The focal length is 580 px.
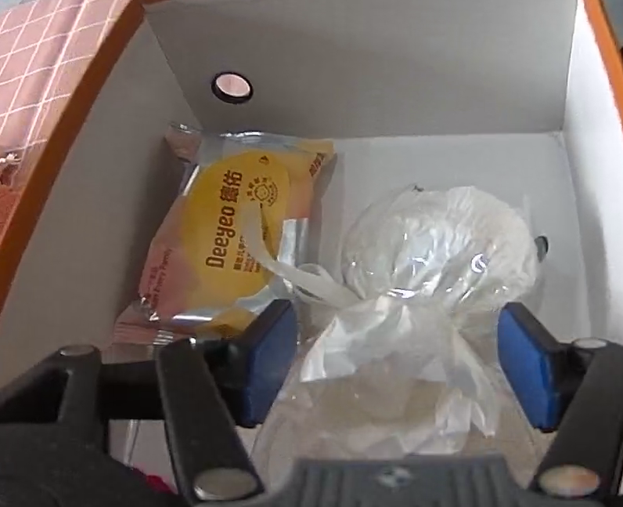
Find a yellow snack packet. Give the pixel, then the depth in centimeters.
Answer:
[238, 228], 27.0 centimeters

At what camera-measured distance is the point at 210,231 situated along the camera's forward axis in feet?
0.882

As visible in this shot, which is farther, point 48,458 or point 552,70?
point 552,70

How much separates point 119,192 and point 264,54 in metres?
0.097

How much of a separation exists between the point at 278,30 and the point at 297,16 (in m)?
0.013

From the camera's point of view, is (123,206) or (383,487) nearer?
(383,487)

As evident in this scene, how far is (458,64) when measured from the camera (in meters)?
0.263

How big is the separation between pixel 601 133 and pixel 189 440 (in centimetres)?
18.7

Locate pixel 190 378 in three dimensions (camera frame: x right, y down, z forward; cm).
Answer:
(-1.9, 2.0, 9.1)

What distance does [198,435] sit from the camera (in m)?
0.075

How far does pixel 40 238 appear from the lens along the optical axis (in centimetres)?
20.5

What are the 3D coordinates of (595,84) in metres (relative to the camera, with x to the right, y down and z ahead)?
(0.108, -0.063, 0.198)

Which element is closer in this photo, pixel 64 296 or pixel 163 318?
pixel 64 296

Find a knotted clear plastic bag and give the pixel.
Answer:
(432, 258)

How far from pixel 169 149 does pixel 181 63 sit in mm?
45

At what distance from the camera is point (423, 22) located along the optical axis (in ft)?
0.802

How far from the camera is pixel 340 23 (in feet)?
0.828

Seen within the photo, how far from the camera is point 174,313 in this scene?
0.838 ft

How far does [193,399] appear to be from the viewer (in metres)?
0.084
